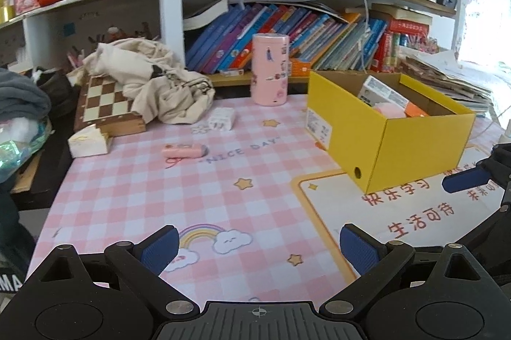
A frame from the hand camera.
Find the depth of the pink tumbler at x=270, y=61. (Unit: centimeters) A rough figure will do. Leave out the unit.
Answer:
56
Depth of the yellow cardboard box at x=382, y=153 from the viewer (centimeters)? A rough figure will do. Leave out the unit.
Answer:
33
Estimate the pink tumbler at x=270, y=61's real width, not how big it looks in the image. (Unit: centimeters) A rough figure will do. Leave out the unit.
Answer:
8
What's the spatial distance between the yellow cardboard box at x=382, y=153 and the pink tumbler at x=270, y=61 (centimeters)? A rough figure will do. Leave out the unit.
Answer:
34
